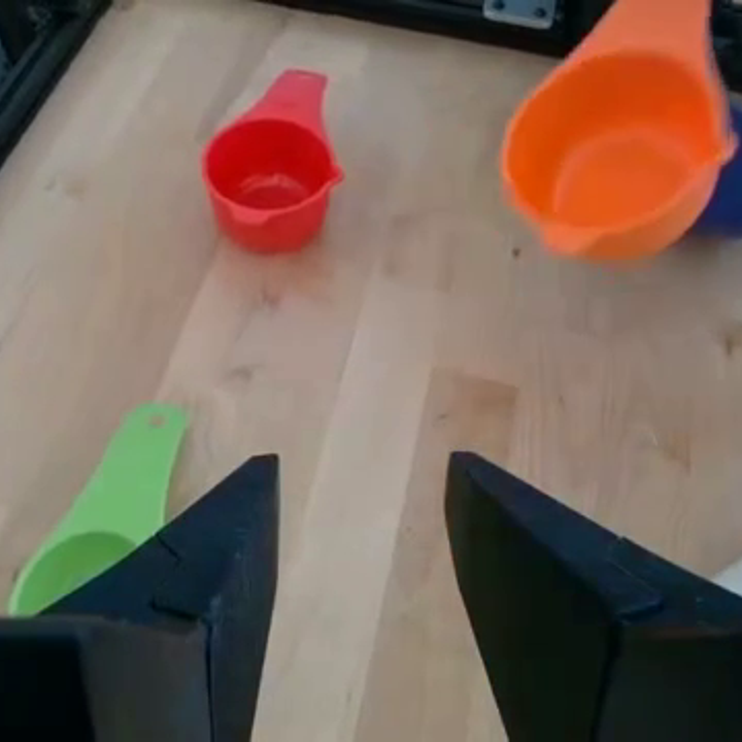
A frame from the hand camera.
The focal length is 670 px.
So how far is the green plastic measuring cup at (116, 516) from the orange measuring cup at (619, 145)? That's roughly 10.4 inches.
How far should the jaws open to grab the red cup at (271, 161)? It measures about 2.9 inches.
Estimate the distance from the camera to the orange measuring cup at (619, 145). Around 10.7 inches.
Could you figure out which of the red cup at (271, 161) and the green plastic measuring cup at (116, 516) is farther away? The more distant is the red cup.
